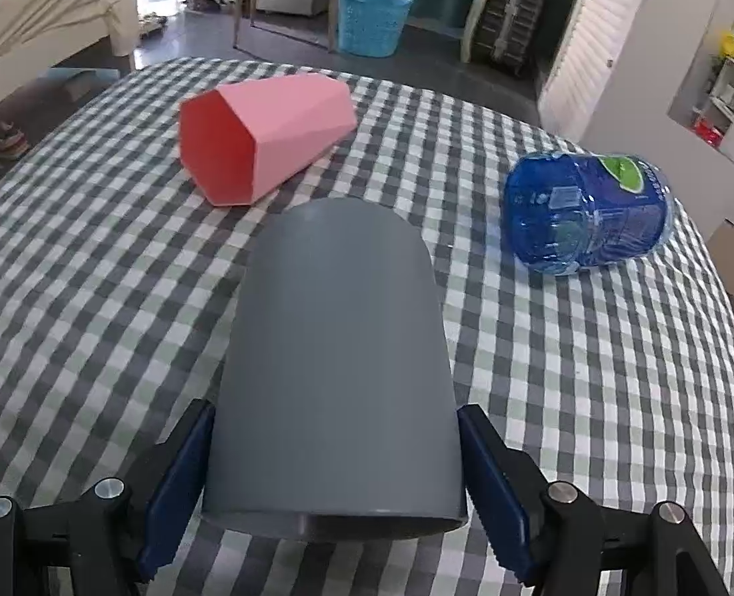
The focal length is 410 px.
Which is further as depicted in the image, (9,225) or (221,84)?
(221,84)

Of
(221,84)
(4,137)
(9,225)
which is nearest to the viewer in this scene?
(9,225)

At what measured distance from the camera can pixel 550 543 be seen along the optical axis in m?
0.063

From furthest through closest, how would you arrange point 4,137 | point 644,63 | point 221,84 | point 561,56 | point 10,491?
point 561,56
point 4,137
point 644,63
point 221,84
point 10,491

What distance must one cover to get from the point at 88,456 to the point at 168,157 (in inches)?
7.52

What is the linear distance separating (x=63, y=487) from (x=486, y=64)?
7.956 feet

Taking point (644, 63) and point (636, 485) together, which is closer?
point (636, 485)

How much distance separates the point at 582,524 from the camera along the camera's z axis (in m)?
0.062

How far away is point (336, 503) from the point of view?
7.2 centimetres

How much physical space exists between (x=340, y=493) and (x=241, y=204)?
0.537ft

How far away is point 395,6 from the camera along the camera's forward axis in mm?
1492

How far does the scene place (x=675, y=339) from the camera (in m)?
0.217

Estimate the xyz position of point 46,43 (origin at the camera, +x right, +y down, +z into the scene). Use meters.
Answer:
(-1.013, -0.837, 0.825)

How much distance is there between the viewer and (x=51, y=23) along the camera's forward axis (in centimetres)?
79.4

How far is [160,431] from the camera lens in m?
0.137

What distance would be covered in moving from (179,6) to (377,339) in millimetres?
2946

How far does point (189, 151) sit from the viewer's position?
200 millimetres

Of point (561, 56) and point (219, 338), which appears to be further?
point (561, 56)

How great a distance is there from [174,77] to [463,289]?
0.311m

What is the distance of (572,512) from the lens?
0.065 metres

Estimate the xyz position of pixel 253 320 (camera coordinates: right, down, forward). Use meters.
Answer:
(-0.030, 0.006, 0.106)

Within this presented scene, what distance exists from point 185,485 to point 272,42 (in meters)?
2.108

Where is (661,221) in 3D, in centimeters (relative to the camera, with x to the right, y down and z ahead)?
(18.2, -4.7, 20.2)
